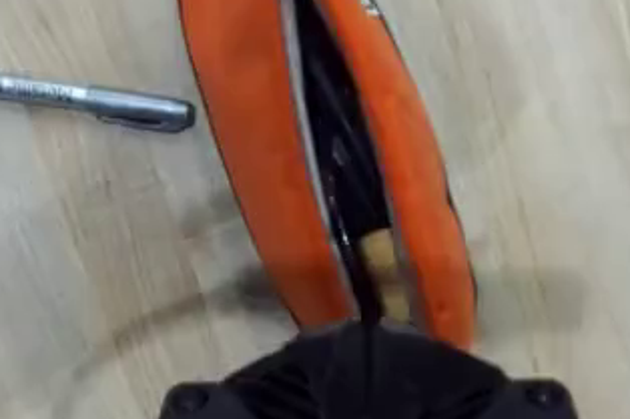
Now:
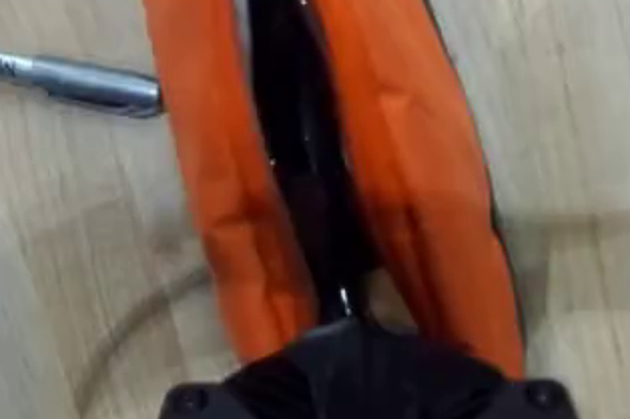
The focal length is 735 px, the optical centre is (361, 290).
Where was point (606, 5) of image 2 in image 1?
[518, 40]
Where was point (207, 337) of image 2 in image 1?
[231, 305]
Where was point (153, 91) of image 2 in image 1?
[183, 110]
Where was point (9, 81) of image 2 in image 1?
[64, 106]
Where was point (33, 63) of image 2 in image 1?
[86, 91]
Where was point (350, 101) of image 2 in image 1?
[365, 101]
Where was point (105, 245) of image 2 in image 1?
[143, 234]
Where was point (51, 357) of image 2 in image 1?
[100, 328]
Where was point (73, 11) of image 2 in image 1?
[113, 50]
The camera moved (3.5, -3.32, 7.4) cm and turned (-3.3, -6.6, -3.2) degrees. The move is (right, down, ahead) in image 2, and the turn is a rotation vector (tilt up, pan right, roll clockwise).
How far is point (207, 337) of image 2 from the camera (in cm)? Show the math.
In image 1: (231, 305)
Lens distortion: small
Corrected for the turn = (231, 305) rotated by (3.3, 6.6, 3.2) degrees = (317, 258)
Disparity in x = 317 - 207 = 110 px
Pixels from centre = 317 - 361 = -44 px
Depth = (focal length * move right - pixels from centre * move ahead) / disparity = (735 * 3.5 - (-44) * 7.4) / 110 = (2572.5 - (-325.6)) / 110 = 2898.1 / 110 = 26.3 cm
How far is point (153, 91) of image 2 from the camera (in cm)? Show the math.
In image 1: (183, 110)
Lens distortion: small
Corrected for the turn = (183, 110) rotated by (3.3, 6.6, 3.2) degrees = (280, 61)
Disparity in x = 280 - 153 = 127 px
Pixels from centre = 280 - 361 = -81 px
Depth = (focal length * move right - pixels from centre * move ahead) / disparity = (735 * 3.5 - (-81) * 7.4) / 127 = (2572.5 - (-599.4)) / 127 = 3171.9 / 127 = 25.0 cm
